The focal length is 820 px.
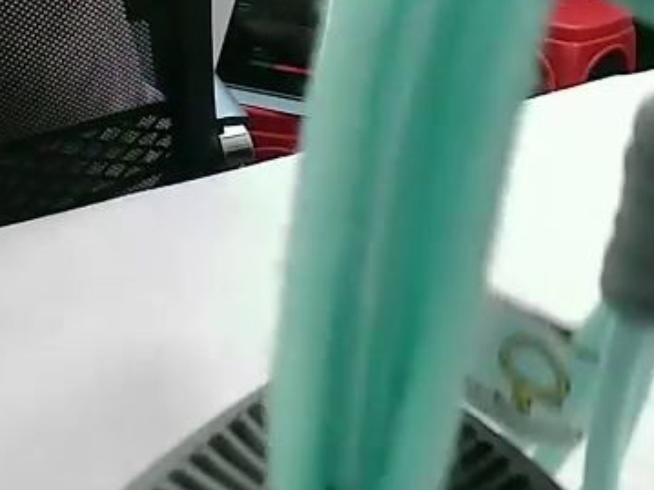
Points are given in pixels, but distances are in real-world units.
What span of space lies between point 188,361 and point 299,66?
3.451ft

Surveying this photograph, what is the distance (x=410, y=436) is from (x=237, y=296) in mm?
335

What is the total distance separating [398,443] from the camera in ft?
0.283

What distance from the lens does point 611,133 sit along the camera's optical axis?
1.765 feet

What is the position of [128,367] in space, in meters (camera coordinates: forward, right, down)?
(0.378, -0.088, 0.054)

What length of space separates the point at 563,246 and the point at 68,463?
10.13 inches

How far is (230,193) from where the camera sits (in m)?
0.505

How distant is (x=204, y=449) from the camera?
0.342 ft

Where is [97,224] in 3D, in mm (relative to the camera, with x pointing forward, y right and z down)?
(487, -132, -12)

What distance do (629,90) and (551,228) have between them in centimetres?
22.4

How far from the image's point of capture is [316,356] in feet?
0.297

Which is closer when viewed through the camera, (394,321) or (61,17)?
(394,321)

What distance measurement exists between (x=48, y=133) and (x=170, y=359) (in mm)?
390

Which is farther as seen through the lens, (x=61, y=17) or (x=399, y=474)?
(x=61, y=17)

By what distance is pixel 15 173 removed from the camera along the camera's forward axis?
70.8 cm

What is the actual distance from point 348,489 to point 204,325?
0.315 m

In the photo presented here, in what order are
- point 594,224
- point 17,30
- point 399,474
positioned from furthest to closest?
point 17,30
point 594,224
point 399,474

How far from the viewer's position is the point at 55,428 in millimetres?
349

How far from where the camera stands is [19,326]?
1.348ft

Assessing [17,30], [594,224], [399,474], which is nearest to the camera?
[399,474]

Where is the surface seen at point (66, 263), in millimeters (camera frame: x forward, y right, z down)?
(456, -140, 9)

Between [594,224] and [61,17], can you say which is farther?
[61,17]

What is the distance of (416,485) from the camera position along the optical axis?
8.7cm
